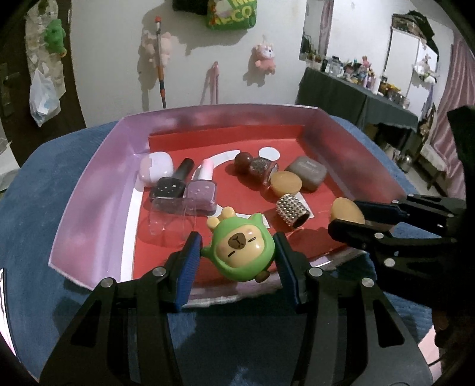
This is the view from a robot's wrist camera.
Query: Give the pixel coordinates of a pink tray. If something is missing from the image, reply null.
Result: <89, 214>
